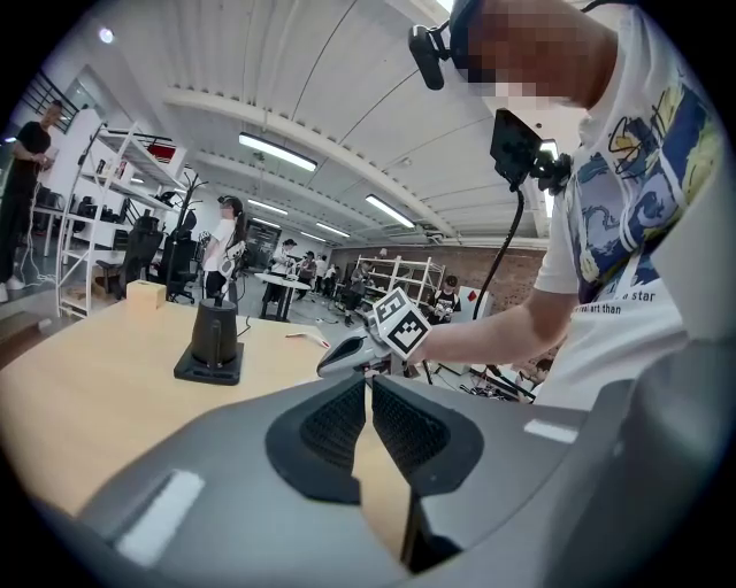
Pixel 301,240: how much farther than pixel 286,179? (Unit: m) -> 1.8 metres
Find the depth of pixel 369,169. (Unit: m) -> 2.3 metres
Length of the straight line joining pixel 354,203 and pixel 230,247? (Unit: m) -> 3.1 metres
